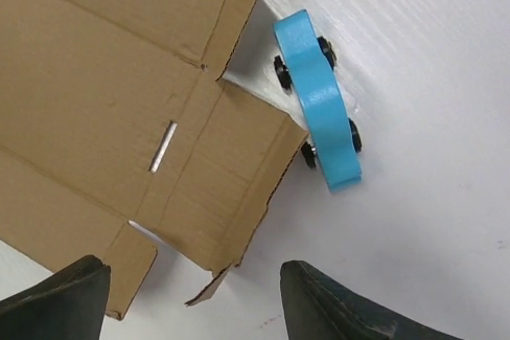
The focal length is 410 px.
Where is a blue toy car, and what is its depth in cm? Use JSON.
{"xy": [320, 97], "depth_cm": 15.7}
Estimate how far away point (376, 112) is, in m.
0.189
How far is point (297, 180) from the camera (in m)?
0.204
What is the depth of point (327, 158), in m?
0.173
